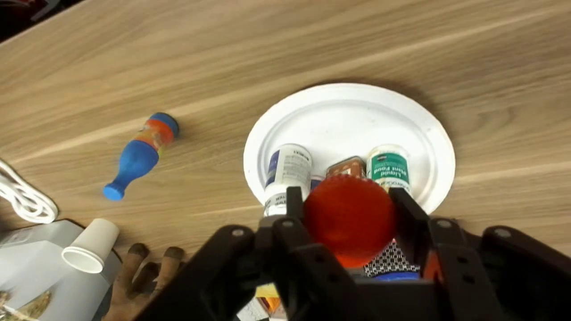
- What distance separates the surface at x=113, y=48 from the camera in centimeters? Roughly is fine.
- 32 cm.
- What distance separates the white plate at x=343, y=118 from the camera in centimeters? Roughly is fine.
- 32 cm.
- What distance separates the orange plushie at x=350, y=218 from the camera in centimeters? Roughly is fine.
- 14 cm.
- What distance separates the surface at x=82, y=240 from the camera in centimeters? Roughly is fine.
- 49 cm.
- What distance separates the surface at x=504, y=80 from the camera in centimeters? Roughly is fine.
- 28 cm.
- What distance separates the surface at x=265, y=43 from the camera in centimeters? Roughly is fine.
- 29 cm.
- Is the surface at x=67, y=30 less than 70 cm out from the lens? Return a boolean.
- True
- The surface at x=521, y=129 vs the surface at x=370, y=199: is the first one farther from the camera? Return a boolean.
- True
